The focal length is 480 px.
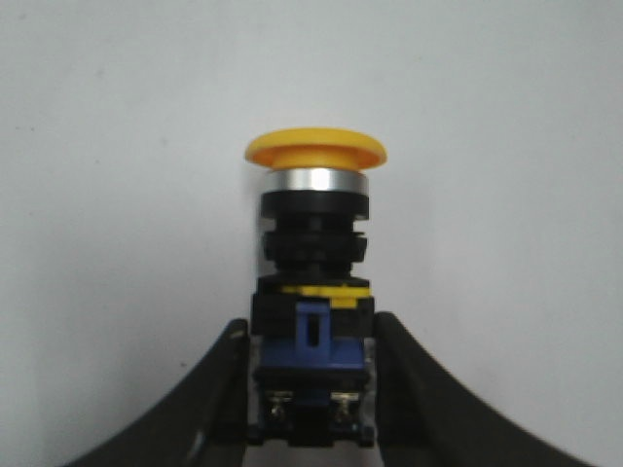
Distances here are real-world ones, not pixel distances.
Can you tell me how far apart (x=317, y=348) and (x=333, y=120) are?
0.075m

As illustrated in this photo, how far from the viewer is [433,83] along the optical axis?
155mm

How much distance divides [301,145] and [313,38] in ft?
0.188

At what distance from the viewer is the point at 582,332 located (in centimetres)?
16.4

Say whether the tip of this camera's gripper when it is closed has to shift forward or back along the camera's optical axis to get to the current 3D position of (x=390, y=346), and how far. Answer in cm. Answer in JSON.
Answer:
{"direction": "back", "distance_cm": 2.1}

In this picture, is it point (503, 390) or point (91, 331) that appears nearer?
point (91, 331)

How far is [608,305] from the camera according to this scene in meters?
0.167

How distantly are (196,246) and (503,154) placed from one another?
10.4 centimetres

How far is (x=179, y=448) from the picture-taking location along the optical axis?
6.5cm

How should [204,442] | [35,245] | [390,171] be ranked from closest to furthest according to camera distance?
[204,442]
[35,245]
[390,171]

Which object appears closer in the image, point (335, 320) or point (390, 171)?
point (335, 320)

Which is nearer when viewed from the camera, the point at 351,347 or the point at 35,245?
the point at 351,347

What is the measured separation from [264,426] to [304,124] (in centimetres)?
8.7

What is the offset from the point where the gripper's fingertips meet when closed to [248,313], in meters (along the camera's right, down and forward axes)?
(-0.020, -0.005, 0.022)

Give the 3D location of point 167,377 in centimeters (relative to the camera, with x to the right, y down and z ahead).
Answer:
(-4.1, 4.3, 13.4)

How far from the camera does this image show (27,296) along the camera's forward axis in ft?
0.416

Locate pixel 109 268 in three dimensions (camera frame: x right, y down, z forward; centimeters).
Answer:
(-5.6, 1.2, 13.1)

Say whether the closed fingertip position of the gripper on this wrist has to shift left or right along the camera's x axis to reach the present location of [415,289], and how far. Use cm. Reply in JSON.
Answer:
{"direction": "right", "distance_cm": 3.1}

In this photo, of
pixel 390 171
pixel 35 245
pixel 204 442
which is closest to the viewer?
pixel 204 442

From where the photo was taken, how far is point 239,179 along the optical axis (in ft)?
0.461

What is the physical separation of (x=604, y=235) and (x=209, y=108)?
139 millimetres

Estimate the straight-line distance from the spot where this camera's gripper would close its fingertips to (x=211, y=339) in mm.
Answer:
36

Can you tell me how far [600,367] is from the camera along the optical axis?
0.166 metres

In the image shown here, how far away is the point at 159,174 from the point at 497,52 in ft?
0.381

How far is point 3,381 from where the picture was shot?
0.125 meters

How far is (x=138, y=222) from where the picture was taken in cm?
13.4

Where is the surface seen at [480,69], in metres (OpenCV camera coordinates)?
(0.054, -0.051, 0.158)
